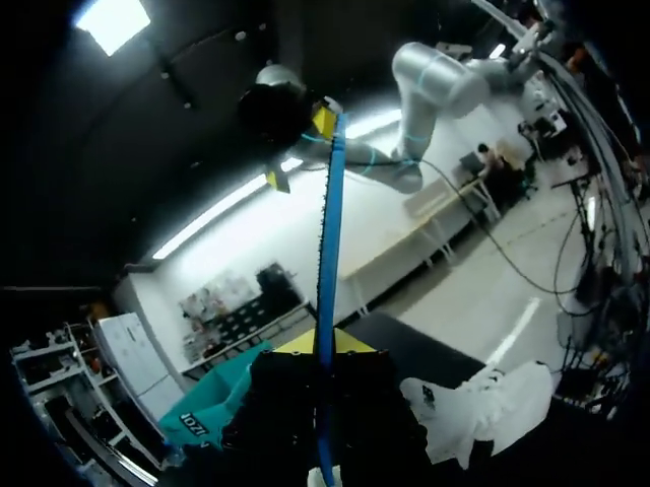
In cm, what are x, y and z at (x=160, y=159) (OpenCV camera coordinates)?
(-212.2, -114.9, 197.9)

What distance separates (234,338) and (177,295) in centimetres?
138.6

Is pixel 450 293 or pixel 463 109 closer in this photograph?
pixel 463 109

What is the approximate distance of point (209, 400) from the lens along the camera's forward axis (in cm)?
51.4

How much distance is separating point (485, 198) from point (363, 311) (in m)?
2.86

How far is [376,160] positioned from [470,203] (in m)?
3.84

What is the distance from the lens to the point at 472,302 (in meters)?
1.59

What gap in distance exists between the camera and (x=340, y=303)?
304.0 centimetres

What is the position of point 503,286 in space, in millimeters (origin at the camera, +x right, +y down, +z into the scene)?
(1591, 339, 1416)

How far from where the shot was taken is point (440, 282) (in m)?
2.48

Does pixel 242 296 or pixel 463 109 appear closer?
pixel 463 109

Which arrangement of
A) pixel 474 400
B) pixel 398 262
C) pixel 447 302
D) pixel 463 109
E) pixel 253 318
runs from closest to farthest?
pixel 474 400 → pixel 463 109 → pixel 447 302 → pixel 253 318 → pixel 398 262

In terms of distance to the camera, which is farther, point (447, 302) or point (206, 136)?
point (206, 136)

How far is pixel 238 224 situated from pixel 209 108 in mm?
1803

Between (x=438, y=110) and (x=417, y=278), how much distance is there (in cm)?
316.0

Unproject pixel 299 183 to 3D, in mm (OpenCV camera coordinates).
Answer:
(-417, -1028, 3230)

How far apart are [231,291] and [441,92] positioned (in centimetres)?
313.6

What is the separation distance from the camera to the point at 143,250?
2655 millimetres

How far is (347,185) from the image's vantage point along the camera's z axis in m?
3.27

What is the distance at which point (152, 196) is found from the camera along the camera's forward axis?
2382 mm

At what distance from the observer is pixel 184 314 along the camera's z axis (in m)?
2.92

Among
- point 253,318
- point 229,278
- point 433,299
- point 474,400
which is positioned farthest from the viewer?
point 229,278

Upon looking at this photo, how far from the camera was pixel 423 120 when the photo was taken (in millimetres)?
423
